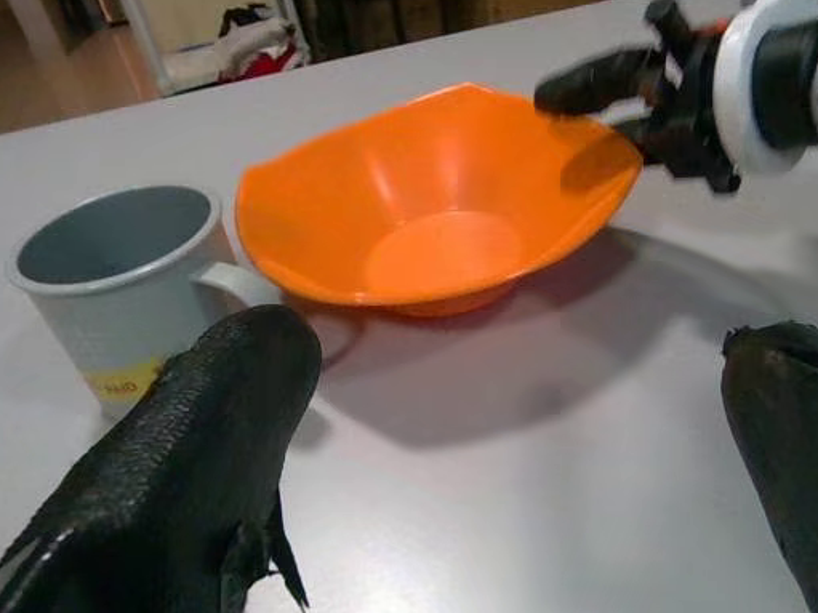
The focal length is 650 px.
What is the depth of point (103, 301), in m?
0.240
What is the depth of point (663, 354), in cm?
28.9
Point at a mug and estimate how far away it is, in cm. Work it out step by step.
Position in the image: (160, 271)
Edge pixels: (57, 338), (221, 223)
Apparent size = √((221 - 57)² + (338 - 223)²) = 200 px
Physical size ≈ 7.7 cm
Distance from the camera = focal length · physical size / apparent size = 650 · 7.7 / 200 = 25.0 cm
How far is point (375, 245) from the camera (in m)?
0.375
